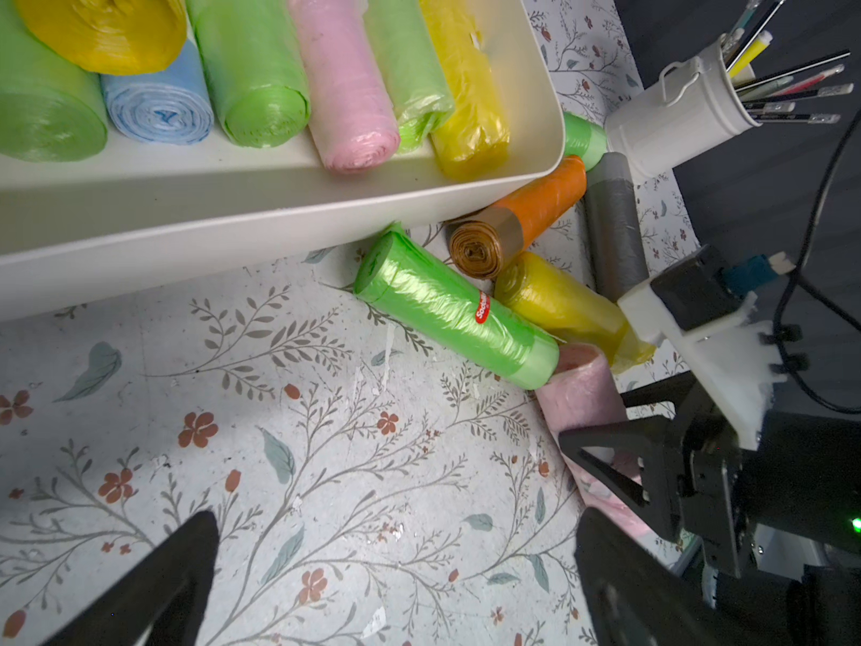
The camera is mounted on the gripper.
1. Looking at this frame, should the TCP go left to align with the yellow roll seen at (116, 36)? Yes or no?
yes
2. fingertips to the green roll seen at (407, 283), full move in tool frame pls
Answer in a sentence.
Go 0.8 cm right, 1.4 cm up and 12.8 cm forward.
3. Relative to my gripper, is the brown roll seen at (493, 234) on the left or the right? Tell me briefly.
My answer: right.
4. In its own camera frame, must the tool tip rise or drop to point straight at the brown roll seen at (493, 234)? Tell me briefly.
Up, as the camera sees it.
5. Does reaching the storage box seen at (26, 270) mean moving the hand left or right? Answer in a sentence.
I'd say left.
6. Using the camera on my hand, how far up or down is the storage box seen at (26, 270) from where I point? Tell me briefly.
Estimate: 5.4 cm up.
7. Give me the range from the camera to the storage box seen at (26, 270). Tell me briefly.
Estimated at 10.4 cm.
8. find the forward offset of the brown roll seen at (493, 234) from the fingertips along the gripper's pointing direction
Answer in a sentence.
The brown roll seen at (493, 234) is 18.0 cm ahead.
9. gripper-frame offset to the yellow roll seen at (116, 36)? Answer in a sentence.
In the gripper frame, the offset from the fingertips to the yellow roll seen at (116, 36) is 10.3 cm left, 11.6 cm up and 10.3 cm forward.
